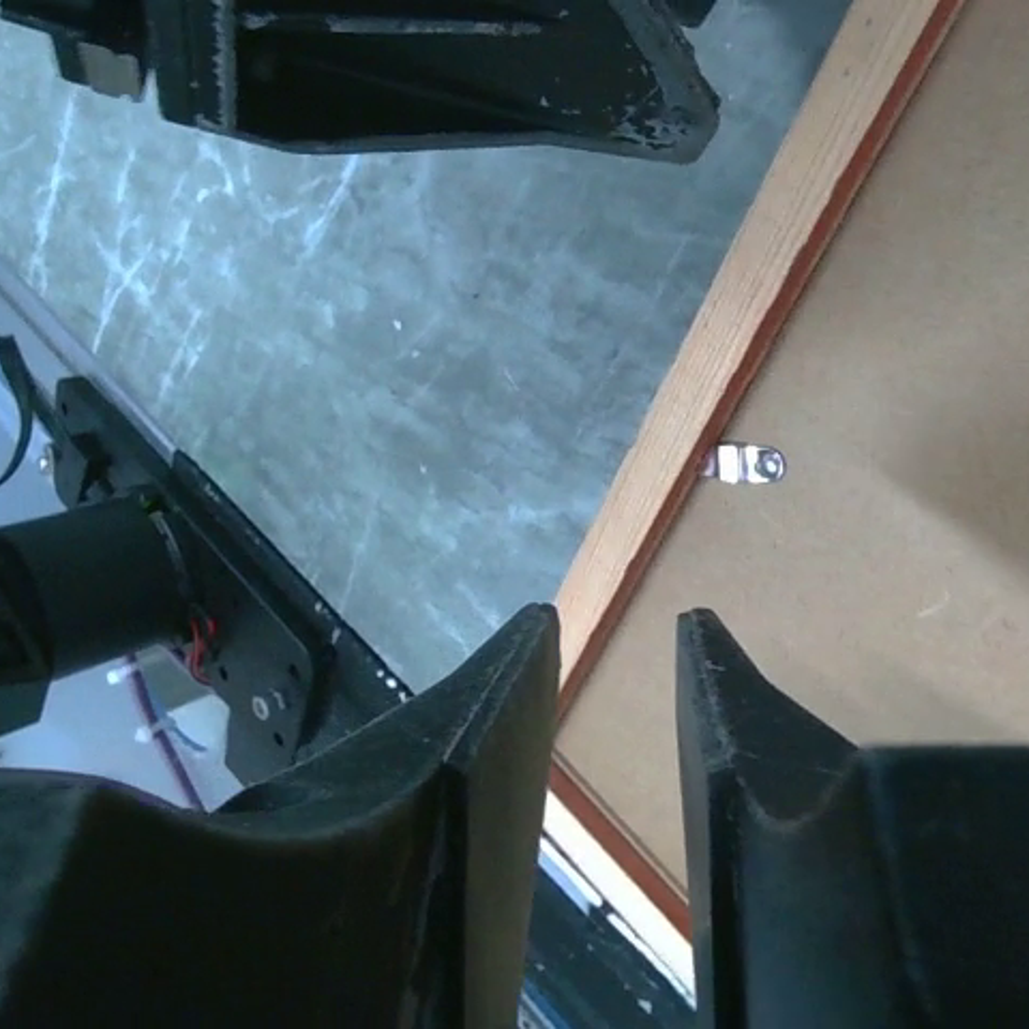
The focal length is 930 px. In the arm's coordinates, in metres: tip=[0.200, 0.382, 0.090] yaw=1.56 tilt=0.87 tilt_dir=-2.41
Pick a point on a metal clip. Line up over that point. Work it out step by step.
Metal clip: at (740, 461)
Spot straight below the gripper: (823, 531)
Offset right in the image ≈ -0.020 m
Offset up in the image ≈ 0.013 m
Image right, in the arm's axes = (cos(yaw), sin(yaw)) = (cos(1.56), sin(1.56)) = (0.011, 1.000)
Image up, in the arm's axes = (-sin(yaw), cos(yaw)) = (-1.000, 0.011)
Move = offset right * image right + offset up * image up = -0.020 * (0.011, 1.000) + 0.013 * (-1.000, 0.011) = (-0.013, -0.020) m
Goal = tip + move = (0.200, 0.382) + (-0.013, -0.020) = (0.187, 0.362) m
Distance to move = sqrt((-0.013)^2 + (-0.020)^2) = 0.024 m
Lined up before moving (within 0.02 m)? 0.024 >= 0.02, so no
